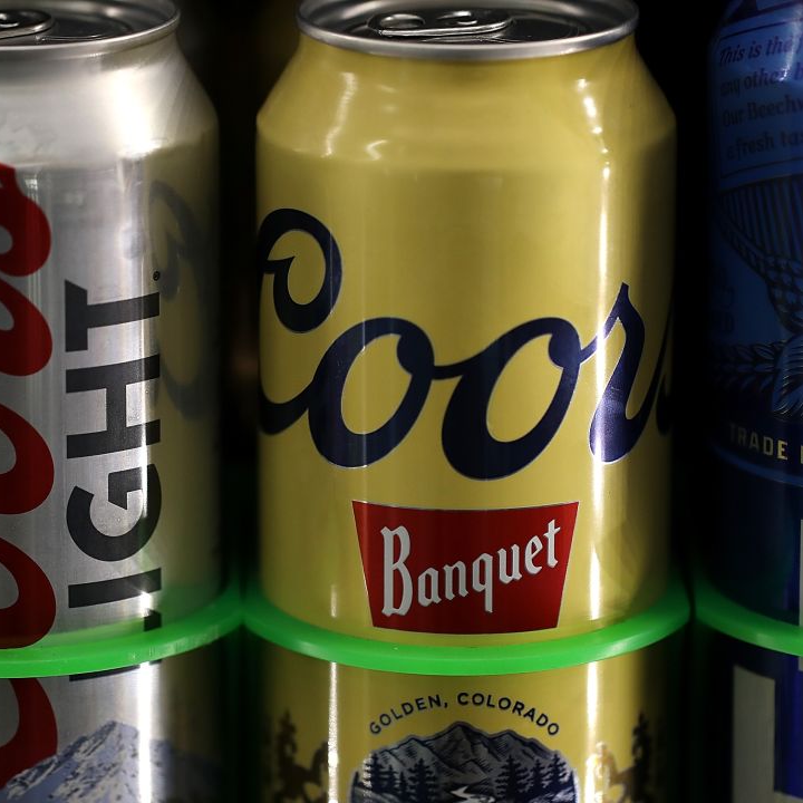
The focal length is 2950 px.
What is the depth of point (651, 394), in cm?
46.9
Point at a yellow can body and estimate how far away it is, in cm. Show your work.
Location: (466, 345)
Endpoints: (462, 640), (466, 61)
Size in the image = √((466 - 462)² + (640 - 61)²) = 579 px
True size ≈ 9.0 cm
Depth = focal length · true size / size in the image = 2950 · 9.0 / 579 = 45.9 cm
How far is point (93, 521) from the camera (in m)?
0.464
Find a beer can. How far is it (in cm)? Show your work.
Location: (471, 715)
Endpoints: (261, 719), (673, 710)
Size in the image = √((673 - 261)² + (719 - 710)²) = 412 px
True size ≈ 6.6 cm
Depth = focal length · true size / size in the image = 2950 · 6.6 / 412 = 47.3 cm
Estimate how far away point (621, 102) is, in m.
0.456
